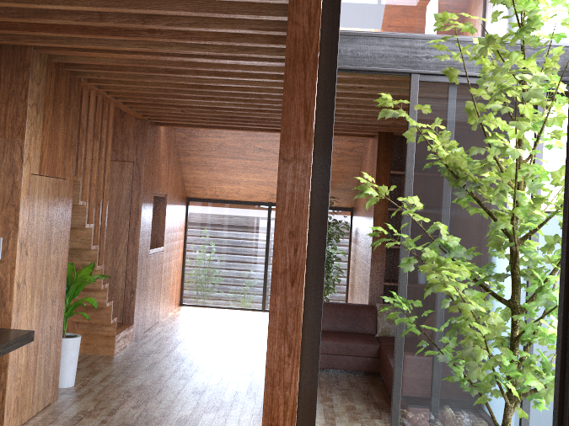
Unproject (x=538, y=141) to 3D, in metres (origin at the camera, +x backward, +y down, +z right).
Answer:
(-3.28, -0.31, 1.10)

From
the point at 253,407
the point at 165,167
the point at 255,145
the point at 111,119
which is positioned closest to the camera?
the point at 253,407

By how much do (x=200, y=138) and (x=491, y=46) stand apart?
21.1 feet

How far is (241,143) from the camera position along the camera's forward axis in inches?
374

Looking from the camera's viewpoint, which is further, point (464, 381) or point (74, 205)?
point (74, 205)

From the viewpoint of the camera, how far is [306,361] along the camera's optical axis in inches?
89.8

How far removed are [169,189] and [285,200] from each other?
23.5 ft

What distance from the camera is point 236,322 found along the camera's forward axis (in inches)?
375

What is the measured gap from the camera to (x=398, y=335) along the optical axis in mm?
4310

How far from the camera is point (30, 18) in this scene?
3.61m

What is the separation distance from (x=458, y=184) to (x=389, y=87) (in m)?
2.01

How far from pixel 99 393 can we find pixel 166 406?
0.57 metres

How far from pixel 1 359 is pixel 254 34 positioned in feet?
7.80

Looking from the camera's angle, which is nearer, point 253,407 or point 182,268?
point 253,407

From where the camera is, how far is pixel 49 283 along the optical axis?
16.2ft

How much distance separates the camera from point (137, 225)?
7683mm

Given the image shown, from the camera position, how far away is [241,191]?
10470mm

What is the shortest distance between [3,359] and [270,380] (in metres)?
2.66

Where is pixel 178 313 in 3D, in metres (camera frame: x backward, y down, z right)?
(-9.91, 1.33, -1.41)

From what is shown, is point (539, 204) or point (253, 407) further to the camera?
point (253, 407)

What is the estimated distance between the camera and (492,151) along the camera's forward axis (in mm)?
3204

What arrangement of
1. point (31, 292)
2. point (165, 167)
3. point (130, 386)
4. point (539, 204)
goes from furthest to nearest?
point (165, 167), point (130, 386), point (31, 292), point (539, 204)

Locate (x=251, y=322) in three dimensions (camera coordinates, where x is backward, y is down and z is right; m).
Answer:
(-9.61, 1.39, -0.42)
